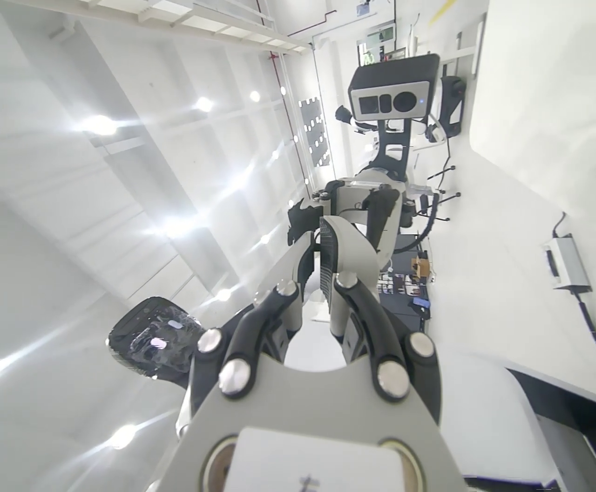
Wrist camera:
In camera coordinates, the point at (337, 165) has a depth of 7.02 m.
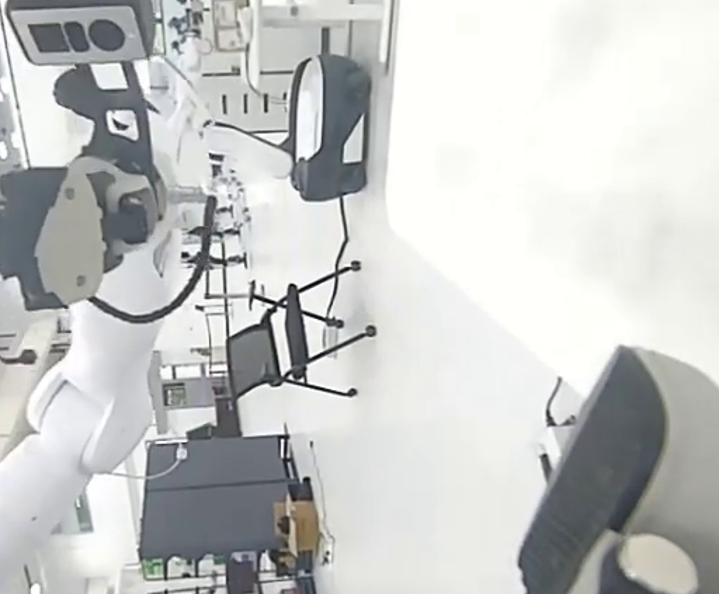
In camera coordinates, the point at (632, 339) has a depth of 0.39 m.
